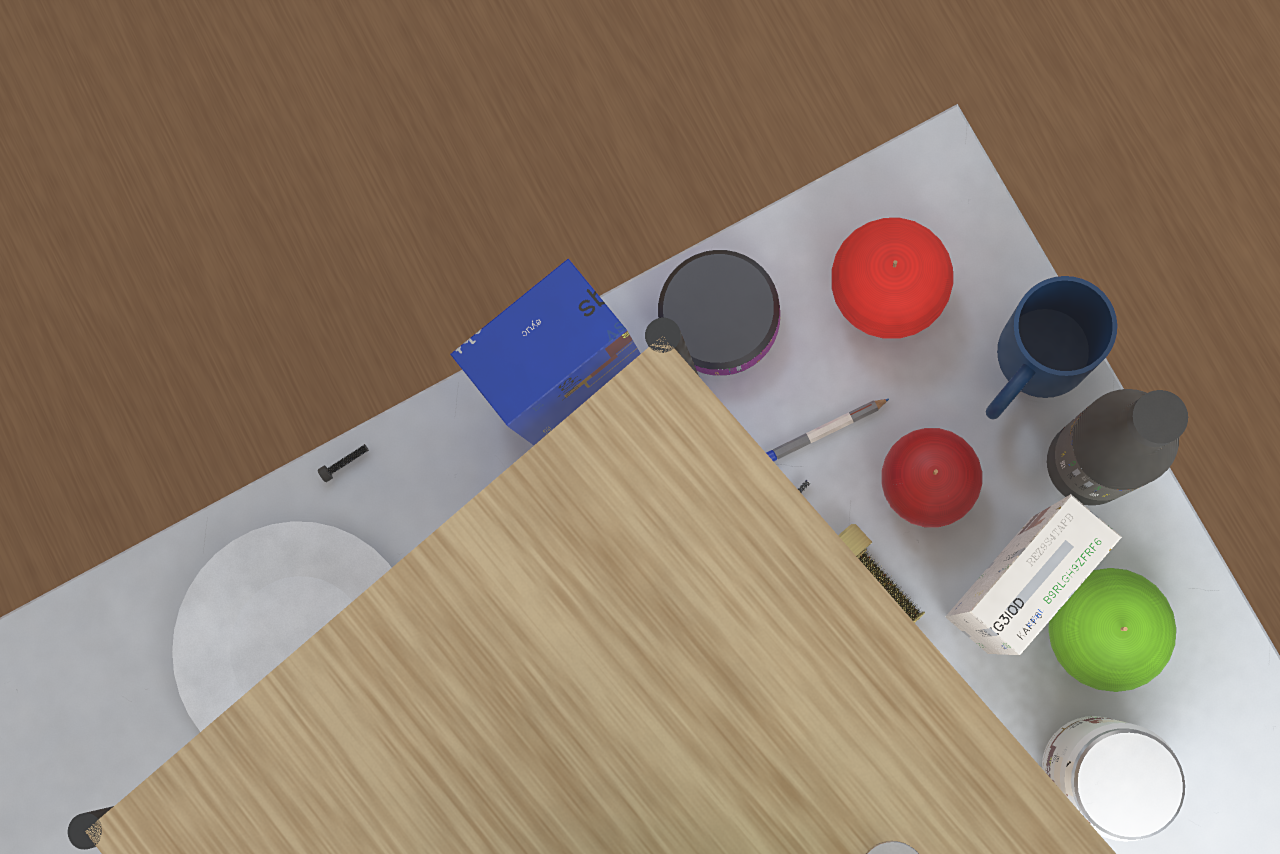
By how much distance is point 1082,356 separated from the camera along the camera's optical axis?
1.15m

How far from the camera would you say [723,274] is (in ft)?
3.79

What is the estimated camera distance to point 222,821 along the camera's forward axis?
49.1 cm

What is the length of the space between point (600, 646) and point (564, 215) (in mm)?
1610

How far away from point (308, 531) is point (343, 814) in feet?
2.34

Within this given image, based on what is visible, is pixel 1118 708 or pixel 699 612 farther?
pixel 1118 708

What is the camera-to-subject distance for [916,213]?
3.882 ft

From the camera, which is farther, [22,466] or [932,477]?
[22,466]

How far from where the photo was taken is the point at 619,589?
0.49 meters

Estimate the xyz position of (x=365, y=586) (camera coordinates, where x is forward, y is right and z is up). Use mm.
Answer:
(1178, -195, -113)

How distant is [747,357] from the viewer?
3.767ft

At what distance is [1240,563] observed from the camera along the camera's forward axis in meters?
1.93

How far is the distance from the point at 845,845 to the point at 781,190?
5.320 ft

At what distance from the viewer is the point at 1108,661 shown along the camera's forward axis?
1062mm

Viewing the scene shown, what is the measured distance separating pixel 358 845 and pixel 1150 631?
2.310 feet

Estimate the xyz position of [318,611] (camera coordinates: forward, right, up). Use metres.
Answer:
(1.185, -0.229, -0.132)

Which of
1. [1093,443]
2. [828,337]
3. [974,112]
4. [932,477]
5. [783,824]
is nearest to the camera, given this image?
[783,824]
